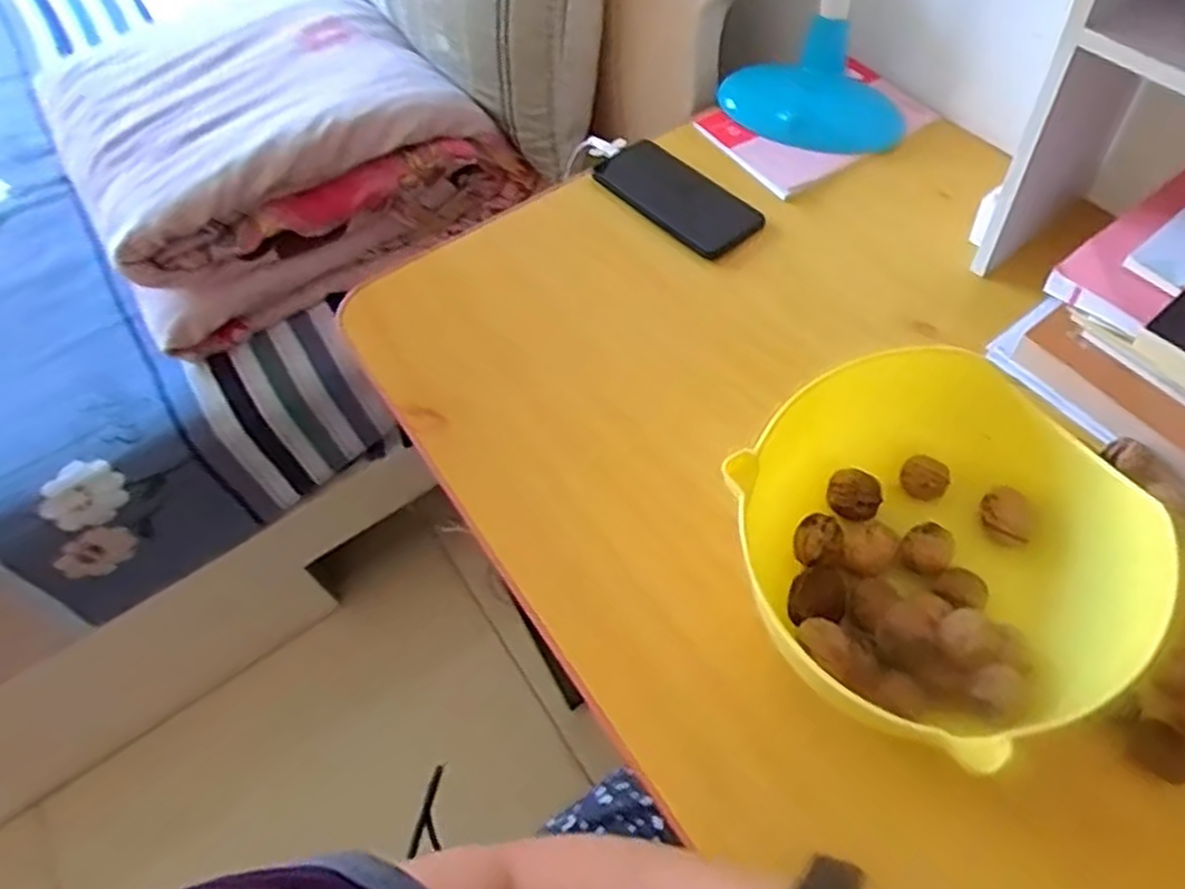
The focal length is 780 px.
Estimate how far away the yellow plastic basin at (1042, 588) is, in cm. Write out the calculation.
Edge pixels: (771, 416), (1118, 699)
True size: about 26.4 cm
Size in the image = sqrt((1118 - 771)^2 + (699 - 416)^2) = 448 px
Distance from the camera = focal length * true size / size in the image = 780 * 26.4 / 448 = 46.0 cm
